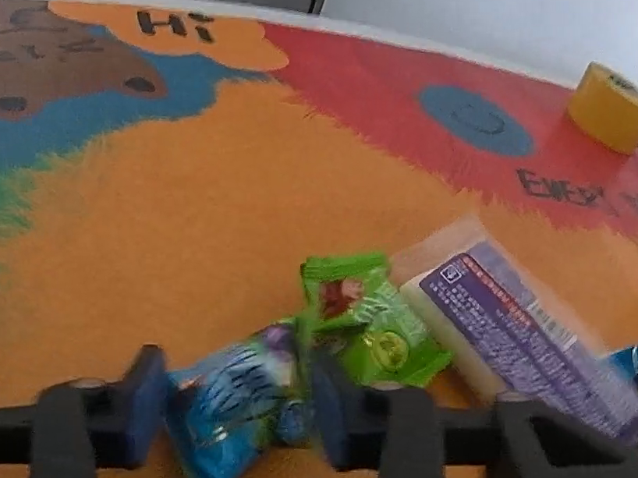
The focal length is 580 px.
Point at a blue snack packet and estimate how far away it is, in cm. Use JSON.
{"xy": [229, 427], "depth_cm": 14.3}
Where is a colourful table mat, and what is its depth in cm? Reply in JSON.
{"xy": [128, 232], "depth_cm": 21.7}
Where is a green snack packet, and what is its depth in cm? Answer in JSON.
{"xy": [362, 318], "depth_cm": 17.6}
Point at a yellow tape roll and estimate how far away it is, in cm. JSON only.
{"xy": [611, 107], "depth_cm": 40.8}
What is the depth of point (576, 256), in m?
0.281
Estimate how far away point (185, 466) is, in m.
0.144
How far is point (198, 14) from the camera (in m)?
0.394
